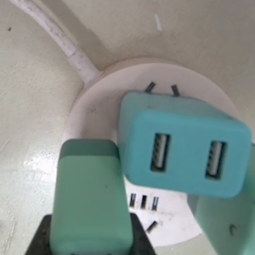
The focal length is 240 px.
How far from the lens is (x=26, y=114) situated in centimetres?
15.1

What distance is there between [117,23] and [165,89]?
1.95 inches

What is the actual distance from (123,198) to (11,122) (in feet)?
0.34

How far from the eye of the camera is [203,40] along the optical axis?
0.15 meters

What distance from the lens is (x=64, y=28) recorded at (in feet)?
0.45

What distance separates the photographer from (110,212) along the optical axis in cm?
8.1

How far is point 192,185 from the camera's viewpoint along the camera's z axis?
9.0 cm

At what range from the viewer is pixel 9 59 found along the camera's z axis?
0.14 meters

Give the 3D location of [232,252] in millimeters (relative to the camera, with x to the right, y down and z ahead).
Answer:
(38, 42, 103)

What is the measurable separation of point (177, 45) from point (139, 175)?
8.8 cm

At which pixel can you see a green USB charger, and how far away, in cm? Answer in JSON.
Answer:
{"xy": [89, 199], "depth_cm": 8.3}

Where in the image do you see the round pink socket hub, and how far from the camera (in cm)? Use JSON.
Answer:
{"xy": [102, 91], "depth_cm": 12.1}

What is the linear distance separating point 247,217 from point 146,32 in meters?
0.10

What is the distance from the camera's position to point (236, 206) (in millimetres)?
101

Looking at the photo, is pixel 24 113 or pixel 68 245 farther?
pixel 24 113

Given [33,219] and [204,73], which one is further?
[33,219]

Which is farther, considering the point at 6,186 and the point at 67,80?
the point at 6,186

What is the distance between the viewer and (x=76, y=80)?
0.481ft

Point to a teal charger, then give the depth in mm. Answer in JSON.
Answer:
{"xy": [184, 144], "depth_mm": 85}

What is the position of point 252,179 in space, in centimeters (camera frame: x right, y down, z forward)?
(4.3, 1.6, 9.6)
